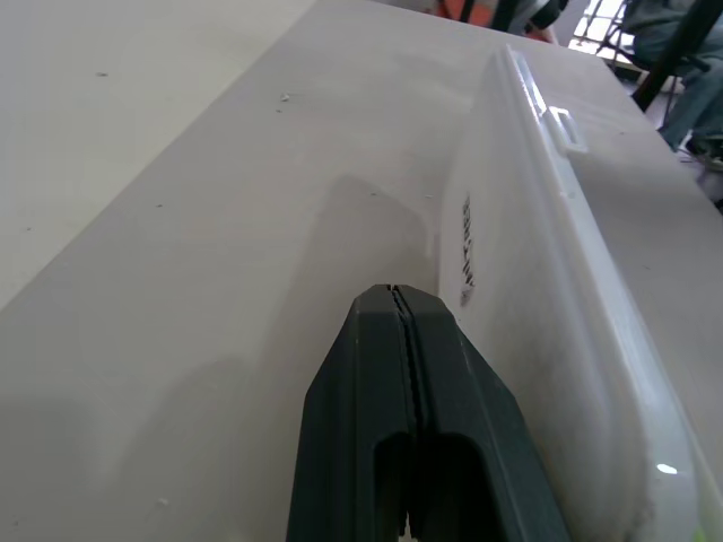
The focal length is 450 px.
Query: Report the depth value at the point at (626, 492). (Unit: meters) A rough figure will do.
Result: 0.06 m
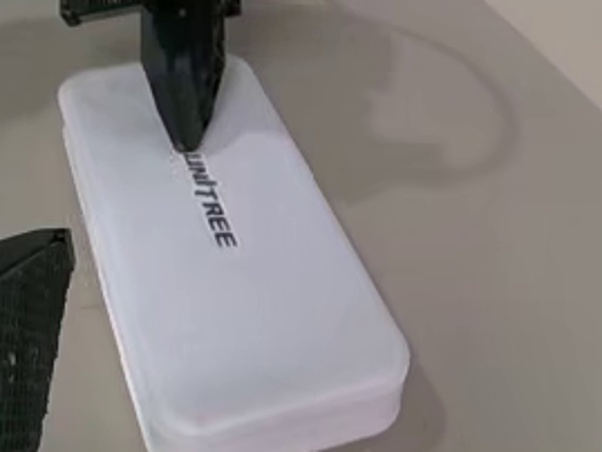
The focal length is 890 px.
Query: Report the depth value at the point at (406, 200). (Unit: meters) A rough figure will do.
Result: 0.38 m
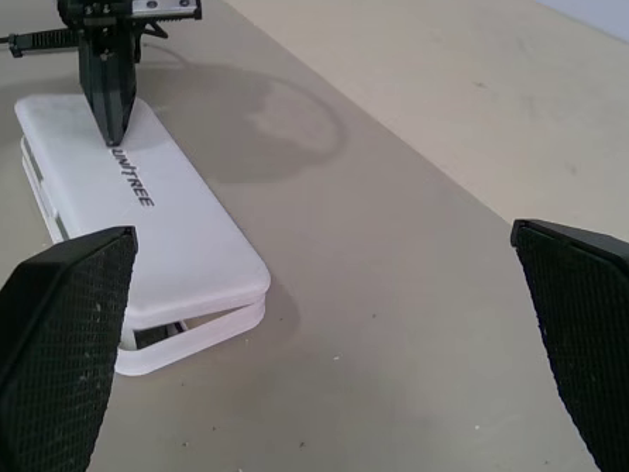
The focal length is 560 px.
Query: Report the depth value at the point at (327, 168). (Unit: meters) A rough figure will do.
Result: 0.39 m
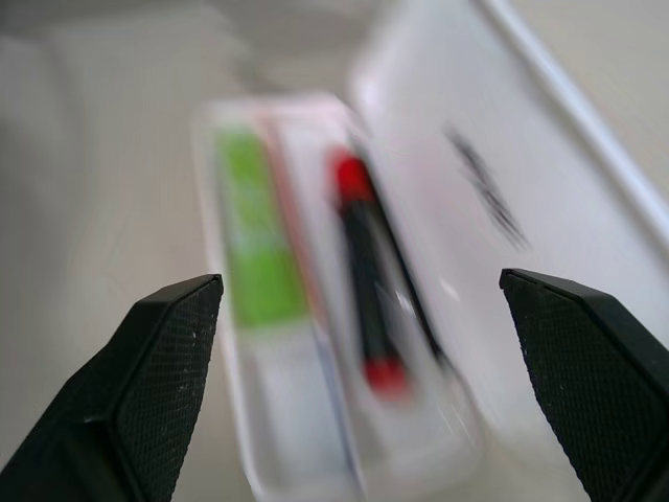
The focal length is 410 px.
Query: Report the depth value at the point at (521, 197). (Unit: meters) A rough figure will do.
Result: 0.14 m
